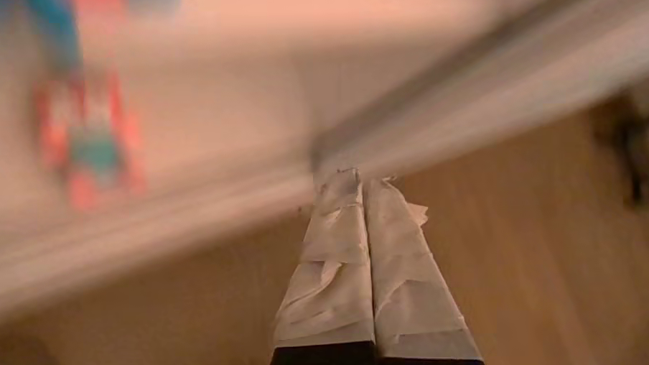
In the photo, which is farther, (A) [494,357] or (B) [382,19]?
(A) [494,357]

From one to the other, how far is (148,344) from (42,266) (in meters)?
0.211

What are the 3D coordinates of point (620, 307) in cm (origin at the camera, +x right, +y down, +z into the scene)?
(101.3, 43.0, 157.8)

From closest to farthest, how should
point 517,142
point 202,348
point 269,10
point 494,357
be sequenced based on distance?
point 269,10 < point 202,348 < point 494,357 < point 517,142

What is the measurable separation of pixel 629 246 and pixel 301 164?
57.51 inches

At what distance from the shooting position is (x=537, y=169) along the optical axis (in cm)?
161.8

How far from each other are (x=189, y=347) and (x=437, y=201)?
0.785 metres

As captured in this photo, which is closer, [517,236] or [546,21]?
[546,21]

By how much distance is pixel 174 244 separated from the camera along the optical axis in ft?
2.494

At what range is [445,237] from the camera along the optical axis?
126.0 centimetres

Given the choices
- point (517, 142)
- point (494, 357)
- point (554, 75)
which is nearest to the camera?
point (554, 75)

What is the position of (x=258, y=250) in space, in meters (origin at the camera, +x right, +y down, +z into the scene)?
(-0.133, 0.136, 0.920)

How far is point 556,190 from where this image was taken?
1.634 meters

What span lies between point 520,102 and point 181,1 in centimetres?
44.8

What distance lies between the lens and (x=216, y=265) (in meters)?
0.860

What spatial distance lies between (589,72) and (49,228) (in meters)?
0.756

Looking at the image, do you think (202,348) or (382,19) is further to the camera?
(202,348)

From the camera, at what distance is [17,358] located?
2.110 feet

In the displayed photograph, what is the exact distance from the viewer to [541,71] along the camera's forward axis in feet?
1.857

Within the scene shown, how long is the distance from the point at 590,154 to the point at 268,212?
1.517 meters

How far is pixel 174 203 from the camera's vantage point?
0.778 m

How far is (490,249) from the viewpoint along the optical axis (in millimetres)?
1345

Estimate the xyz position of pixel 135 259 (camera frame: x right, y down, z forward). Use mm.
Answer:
(-298, 121, 719)
